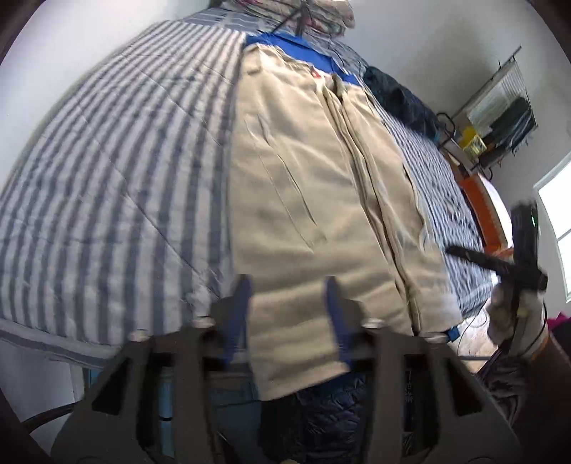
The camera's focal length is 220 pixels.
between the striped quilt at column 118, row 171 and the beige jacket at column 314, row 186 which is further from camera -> That would be the beige jacket.
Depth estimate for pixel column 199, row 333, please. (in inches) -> Looks like 2.7 inches.
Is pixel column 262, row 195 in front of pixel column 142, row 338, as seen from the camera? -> No.
